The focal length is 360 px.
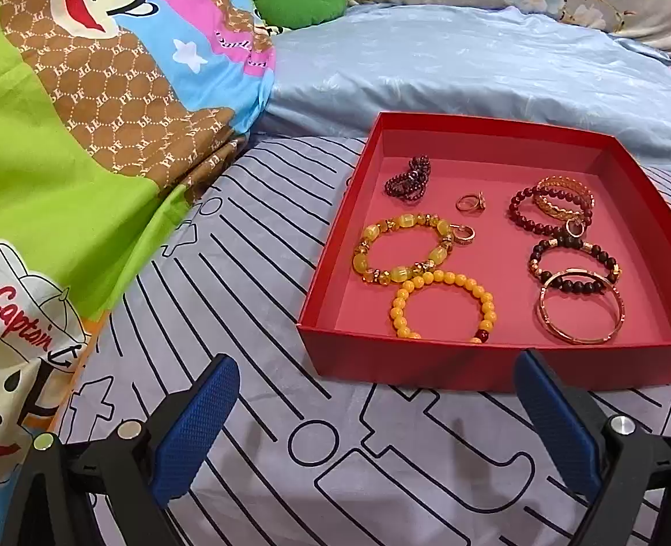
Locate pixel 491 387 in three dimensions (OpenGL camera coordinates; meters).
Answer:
(0.077, -0.059, -0.160)

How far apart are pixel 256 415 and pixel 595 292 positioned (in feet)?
0.740

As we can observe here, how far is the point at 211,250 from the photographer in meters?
0.270

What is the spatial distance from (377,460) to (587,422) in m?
0.113

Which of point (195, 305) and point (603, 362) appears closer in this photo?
point (603, 362)

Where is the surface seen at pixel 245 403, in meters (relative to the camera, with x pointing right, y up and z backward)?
(-0.051, -0.072, -0.183)

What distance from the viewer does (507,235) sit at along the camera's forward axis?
0.241m

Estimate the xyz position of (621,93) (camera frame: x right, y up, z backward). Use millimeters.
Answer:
(456, 287, -377)

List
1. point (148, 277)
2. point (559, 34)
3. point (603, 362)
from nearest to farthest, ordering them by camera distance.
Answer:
point (603, 362), point (148, 277), point (559, 34)

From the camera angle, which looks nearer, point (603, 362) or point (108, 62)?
point (603, 362)

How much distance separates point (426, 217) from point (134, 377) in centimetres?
23.5

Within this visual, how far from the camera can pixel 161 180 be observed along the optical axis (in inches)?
12.05

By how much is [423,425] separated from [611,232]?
8.69 inches

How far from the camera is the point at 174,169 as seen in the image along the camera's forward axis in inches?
12.55

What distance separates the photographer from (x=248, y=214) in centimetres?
29.9

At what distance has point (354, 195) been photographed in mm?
233

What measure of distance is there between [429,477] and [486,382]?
0.054m

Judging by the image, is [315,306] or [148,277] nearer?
[315,306]

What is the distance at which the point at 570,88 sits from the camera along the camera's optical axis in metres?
0.376

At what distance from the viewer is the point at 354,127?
1.454ft

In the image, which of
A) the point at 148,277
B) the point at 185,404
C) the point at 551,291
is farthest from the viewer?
the point at 148,277

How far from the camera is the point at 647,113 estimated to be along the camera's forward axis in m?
0.327

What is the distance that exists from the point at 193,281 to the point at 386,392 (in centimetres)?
16.0
